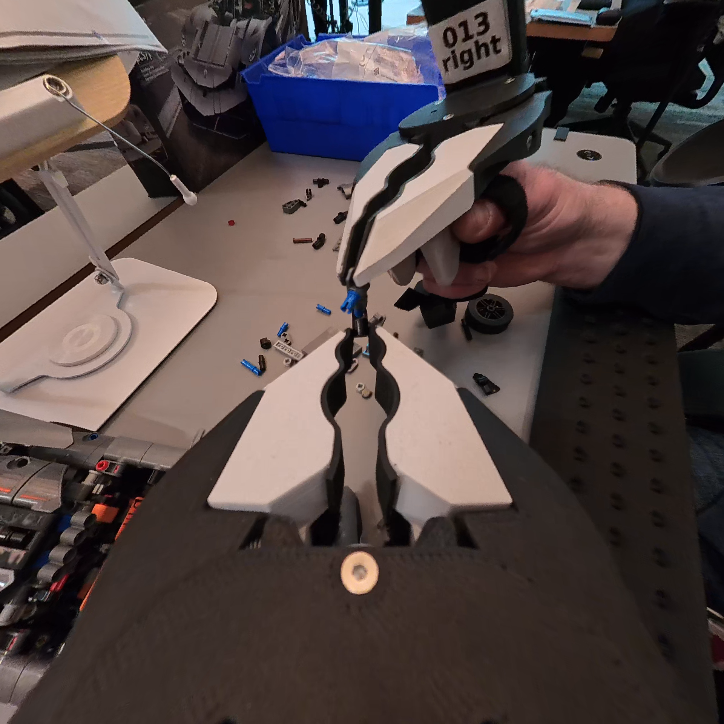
**What distance separates the black connector seen at [361, 325] from the bench seen at [243, 274] in cm?**
Around 27.2 cm.

**The bench seen at [243, 274] and the blue pin seen at [352, 301]: which of them is farther from the lens?**
It would be the bench.

**Quick one: depth of the black connector seen at [361, 325] in cm?**
13.5 cm from the camera.

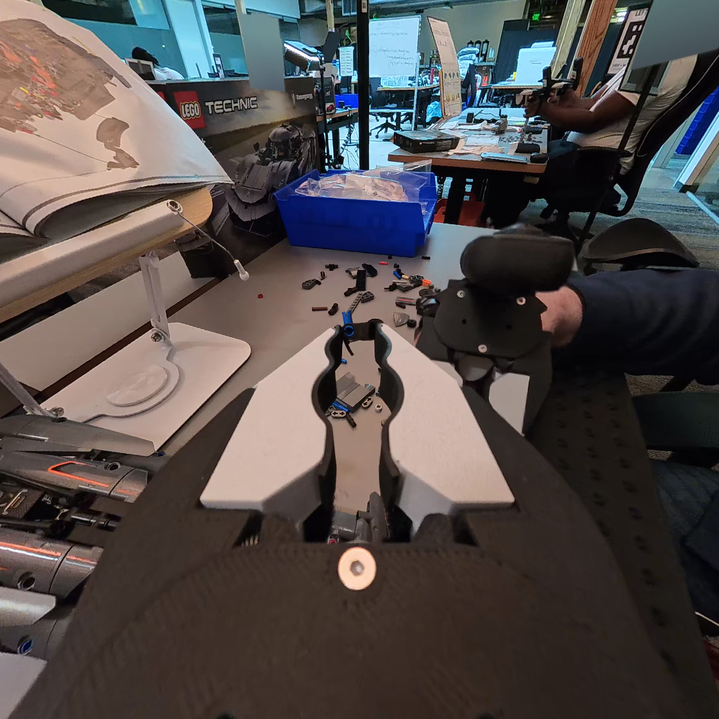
**What distance separates the white stand seen at [155, 381] from the blue bin seen at [358, 229] in cm?**
Around 42.3 cm.

**The blue bin seen at [358, 229] and the small grey sub-assembly seen at [352, 393]: which of them is farther from the lens?**
It would be the blue bin.

**Quick one: depth of the white stand seen at [155, 381] in cm?**
34.6 cm from the camera.

